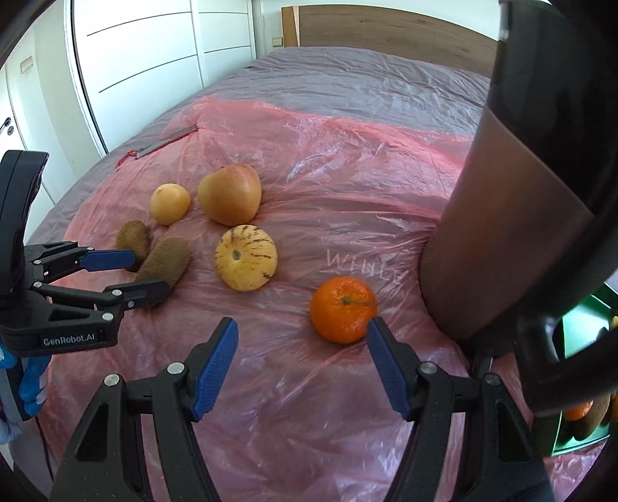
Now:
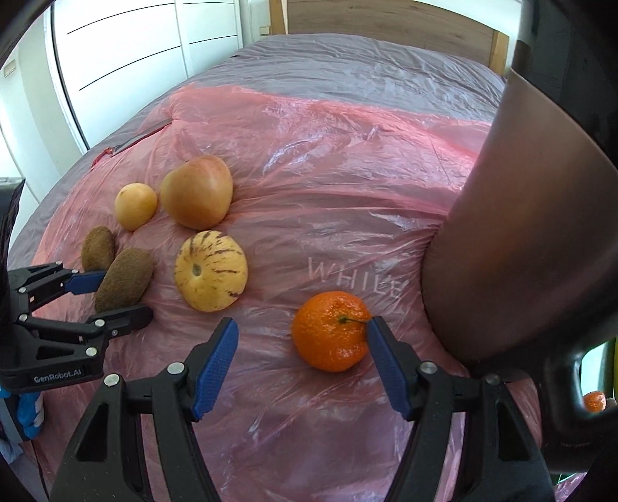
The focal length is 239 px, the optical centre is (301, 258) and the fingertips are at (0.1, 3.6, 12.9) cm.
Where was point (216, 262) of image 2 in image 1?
[255, 248]
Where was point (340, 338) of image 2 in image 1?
[350, 316]
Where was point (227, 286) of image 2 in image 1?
[262, 268]
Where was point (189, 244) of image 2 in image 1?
[230, 234]
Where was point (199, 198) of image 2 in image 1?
[235, 199]
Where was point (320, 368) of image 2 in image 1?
[333, 340]
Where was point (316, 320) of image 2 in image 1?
[330, 301]
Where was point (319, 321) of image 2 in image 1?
[332, 302]
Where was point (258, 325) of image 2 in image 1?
[285, 304]
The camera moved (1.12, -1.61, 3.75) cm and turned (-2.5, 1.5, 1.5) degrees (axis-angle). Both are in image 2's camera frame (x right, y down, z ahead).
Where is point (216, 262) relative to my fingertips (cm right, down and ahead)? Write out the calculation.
Same point in image 1: (255, 248)
Lens distortion: too large to triangulate
Depth ≈ 13.8 cm
Right of the camera ≈ -5.1 cm
Down from the camera ≈ 0.3 cm
From the fingertips = (right, down, depth) − fingertips = (-5.1, 0.3, 13.8) − (0.1, 3.6, 12.9) = (-5.2, -3.3, 0.9) cm
Is that point where the fingertips would close? no
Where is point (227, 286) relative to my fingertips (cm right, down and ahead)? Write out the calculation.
Same point in image 1: (262, 268)
Lens distortion: too large to triangulate
Depth ≈ 13.8 cm
Right of the camera ≈ -4.5 cm
Down from the camera ≈ 1.7 cm
From the fingertips = (right, down, depth) − fingertips = (-4.5, 1.7, 13.8) − (0.1, 3.6, 12.9) = (-4.6, -1.9, 0.9) cm
Is that point where the fingertips would close? maybe
